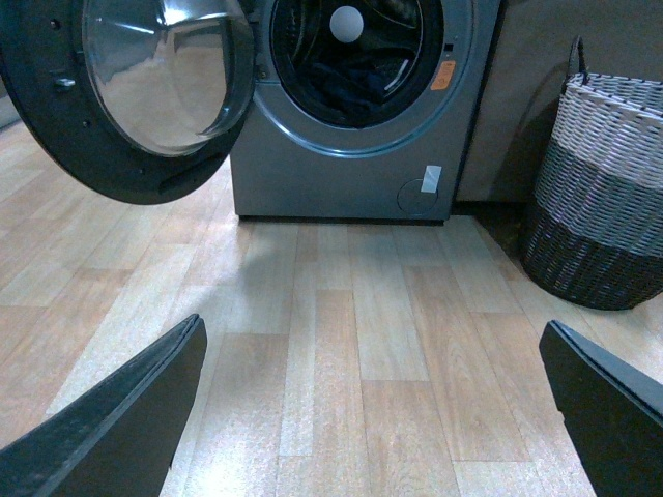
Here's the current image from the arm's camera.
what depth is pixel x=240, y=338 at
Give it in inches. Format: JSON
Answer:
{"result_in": 32.2}
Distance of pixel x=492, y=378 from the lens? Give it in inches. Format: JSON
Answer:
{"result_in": 30.2}
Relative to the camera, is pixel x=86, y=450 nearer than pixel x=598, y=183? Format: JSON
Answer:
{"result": true}
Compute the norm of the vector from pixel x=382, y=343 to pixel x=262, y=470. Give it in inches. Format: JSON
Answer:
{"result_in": 13.1}
